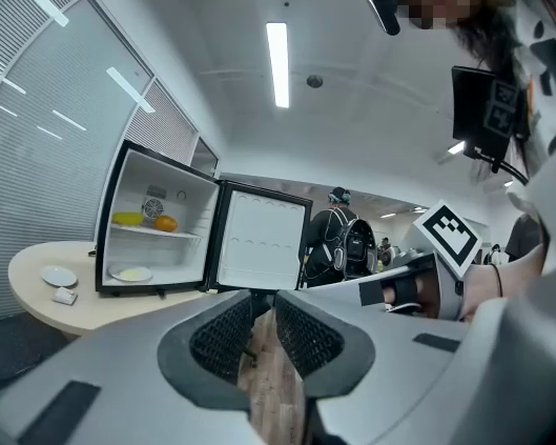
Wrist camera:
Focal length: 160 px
Question: how far away is point 220,234 from the camera in this shot
Use mm. Just the number.
Answer: 595

Question: Give the pixel coordinates of a yellow fruit. Not visible? Then just say N/A.
Answer: 129,219

Question: From the camera, how far is point 123,167? Use mm. Just the number.
Answer: 312

Question: Where in the image can you see a round orange fruit? Not visible? Then just say N/A.
Answer: 167,223

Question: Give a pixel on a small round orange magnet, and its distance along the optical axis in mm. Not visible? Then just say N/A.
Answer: N/A

